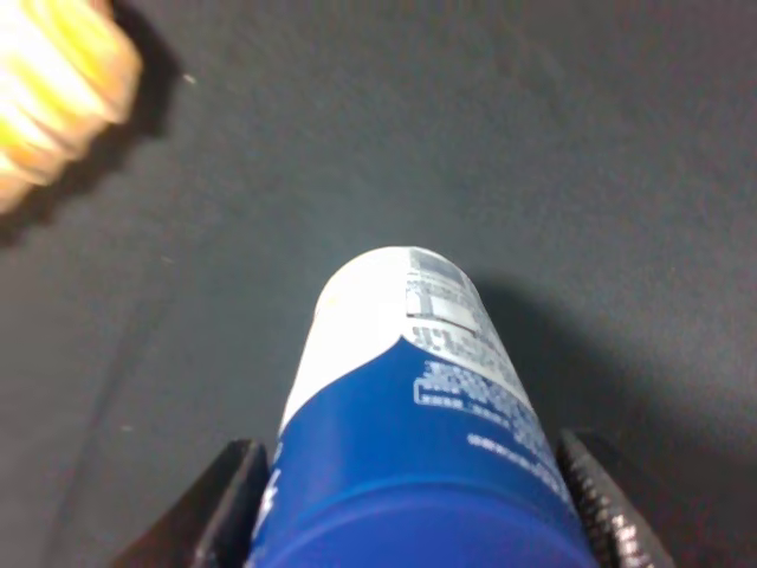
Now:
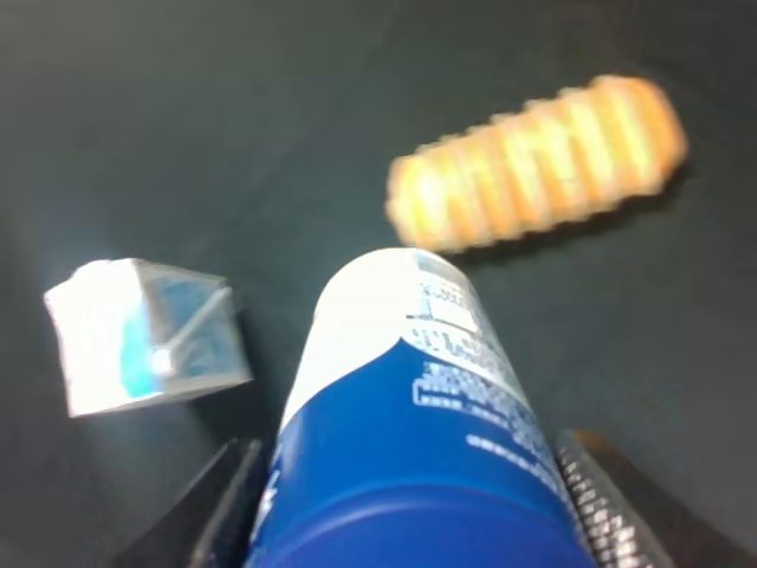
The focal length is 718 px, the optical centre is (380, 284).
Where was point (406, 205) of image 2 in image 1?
out of view
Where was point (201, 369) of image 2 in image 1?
out of view
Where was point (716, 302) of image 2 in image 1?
[263, 242]
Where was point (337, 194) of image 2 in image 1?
out of view
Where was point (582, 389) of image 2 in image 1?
[136, 400]
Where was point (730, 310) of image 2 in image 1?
[283, 248]
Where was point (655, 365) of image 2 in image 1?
[215, 343]
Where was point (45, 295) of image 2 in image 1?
out of view
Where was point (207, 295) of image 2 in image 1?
out of view
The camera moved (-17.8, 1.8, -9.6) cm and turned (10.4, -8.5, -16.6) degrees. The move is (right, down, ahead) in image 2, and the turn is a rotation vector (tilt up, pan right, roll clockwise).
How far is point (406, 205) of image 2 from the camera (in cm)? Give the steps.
Match in image 1: out of view, so can't triangulate
Depth ≈ 37.7 cm
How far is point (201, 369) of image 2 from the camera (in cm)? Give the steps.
Match in image 1: out of view, so can't triangulate
Depth ≈ 36.6 cm
